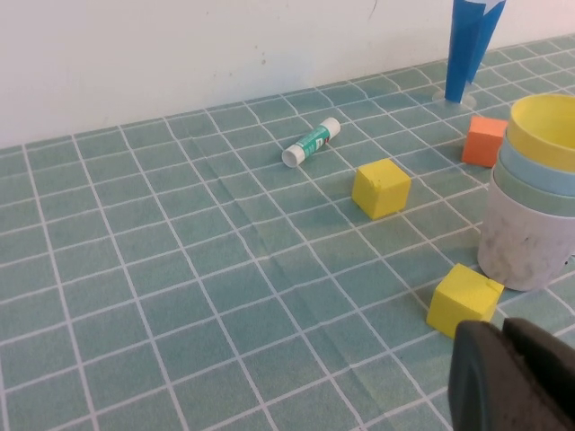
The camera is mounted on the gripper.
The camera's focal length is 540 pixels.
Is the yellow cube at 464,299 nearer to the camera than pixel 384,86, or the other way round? the yellow cube at 464,299
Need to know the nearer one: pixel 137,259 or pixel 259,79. pixel 137,259
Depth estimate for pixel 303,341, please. 37.6 cm
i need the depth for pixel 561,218 35.6 cm
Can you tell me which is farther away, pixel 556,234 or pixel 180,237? pixel 180,237
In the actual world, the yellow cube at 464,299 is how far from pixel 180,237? 22.9 cm
